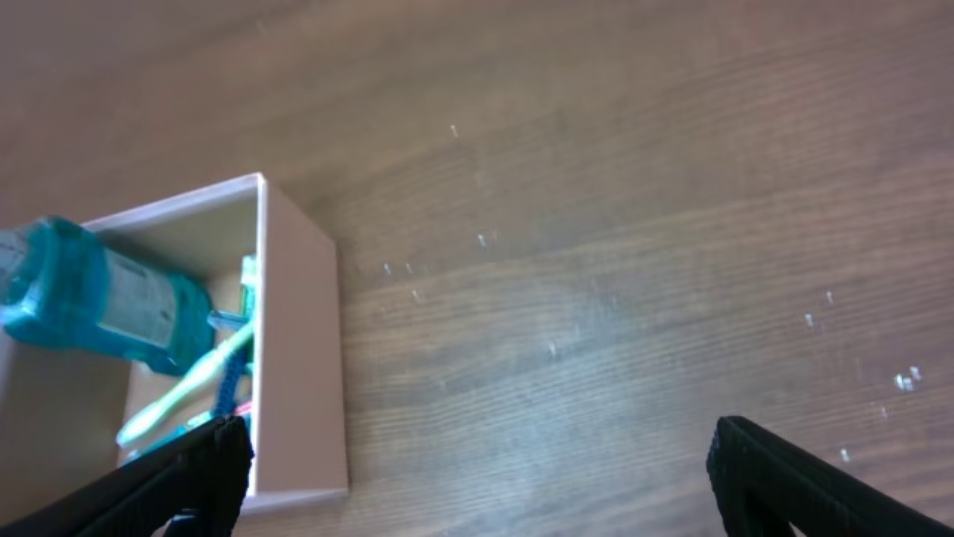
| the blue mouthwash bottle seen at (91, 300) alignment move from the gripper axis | left by 23.1 centimeters, down by 6.7 centimeters |
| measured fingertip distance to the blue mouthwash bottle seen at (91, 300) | 30.1 centimeters |
